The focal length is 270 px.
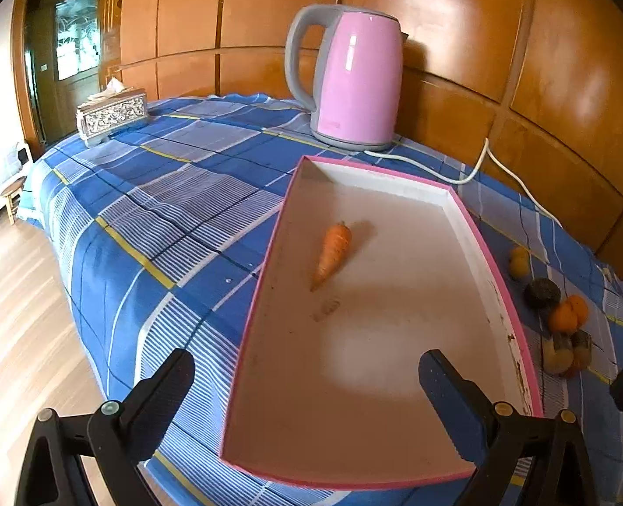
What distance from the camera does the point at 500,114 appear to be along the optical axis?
389mm

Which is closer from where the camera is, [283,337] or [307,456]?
[307,456]

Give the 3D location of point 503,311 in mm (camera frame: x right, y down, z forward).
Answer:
(154, 44, 171)

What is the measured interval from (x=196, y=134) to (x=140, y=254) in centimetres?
32.8

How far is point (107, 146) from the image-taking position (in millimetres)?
407

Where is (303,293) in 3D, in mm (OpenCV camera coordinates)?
(-6, 29, 189)

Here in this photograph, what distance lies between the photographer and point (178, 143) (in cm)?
39.8

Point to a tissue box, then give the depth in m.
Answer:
(111, 115), 0.411 m

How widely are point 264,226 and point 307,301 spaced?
0.090 meters

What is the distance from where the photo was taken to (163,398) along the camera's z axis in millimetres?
71

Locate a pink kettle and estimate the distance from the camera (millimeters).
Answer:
(352,75), 332 millimeters

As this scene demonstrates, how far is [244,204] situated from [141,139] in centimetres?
35.7

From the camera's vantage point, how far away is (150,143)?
404mm

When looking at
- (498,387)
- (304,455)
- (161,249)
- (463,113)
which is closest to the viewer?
(304,455)

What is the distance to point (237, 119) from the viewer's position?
0.500 metres

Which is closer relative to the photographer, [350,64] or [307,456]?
[307,456]

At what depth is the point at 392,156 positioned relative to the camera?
0.391 metres

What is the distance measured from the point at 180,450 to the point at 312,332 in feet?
0.404

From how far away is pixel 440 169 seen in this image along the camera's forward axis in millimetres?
419
